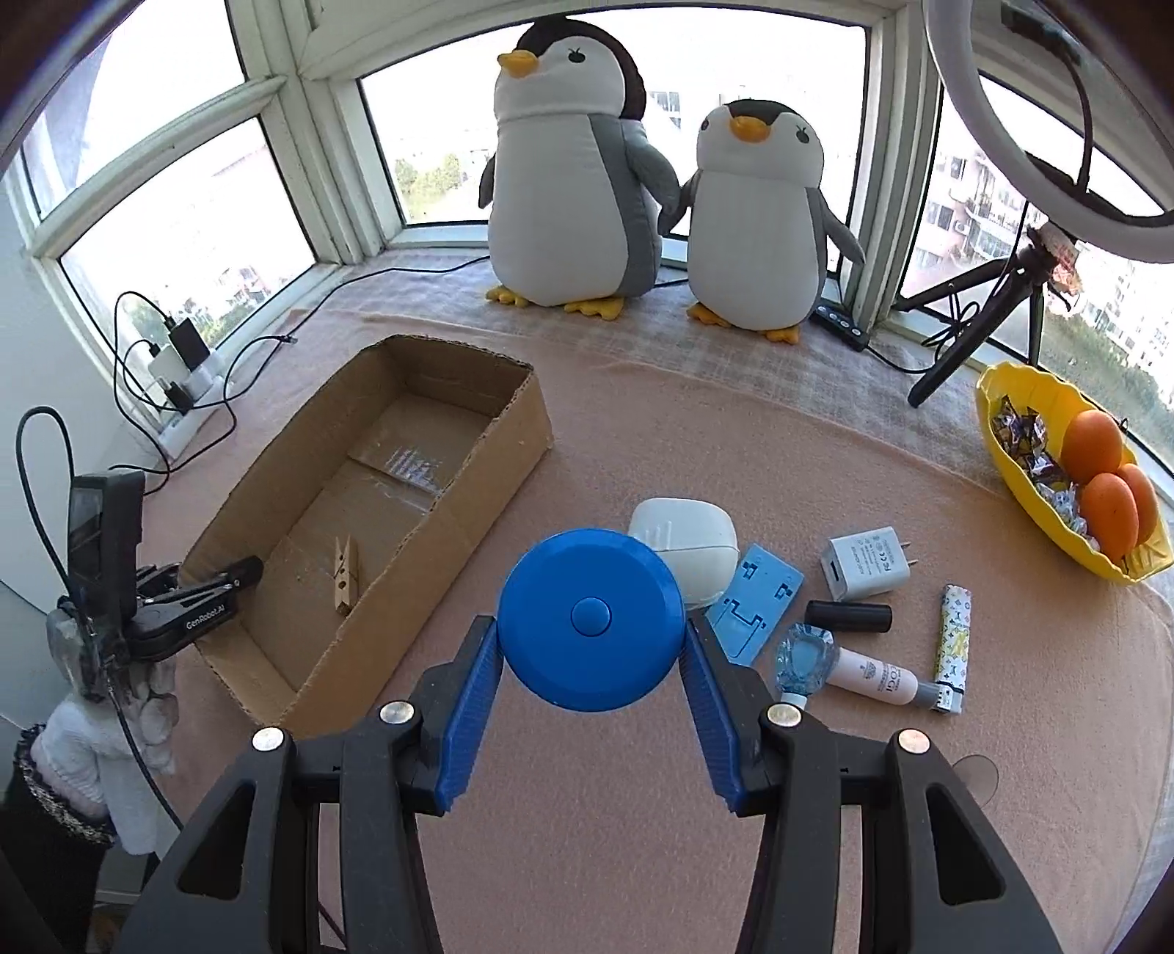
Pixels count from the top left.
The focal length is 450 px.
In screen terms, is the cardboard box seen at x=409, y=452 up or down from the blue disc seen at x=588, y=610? Up
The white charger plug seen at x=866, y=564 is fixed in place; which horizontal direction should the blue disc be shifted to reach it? Right
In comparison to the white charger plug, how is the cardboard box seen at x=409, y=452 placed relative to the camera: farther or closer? Farther
